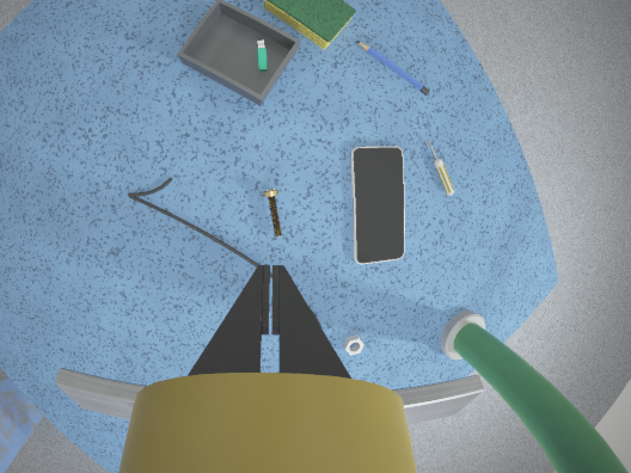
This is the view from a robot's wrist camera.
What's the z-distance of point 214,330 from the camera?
41.3 cm
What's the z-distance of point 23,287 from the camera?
33.5 cm
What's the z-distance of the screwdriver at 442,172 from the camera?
42.6 cm
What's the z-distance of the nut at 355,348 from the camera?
46.1 cm
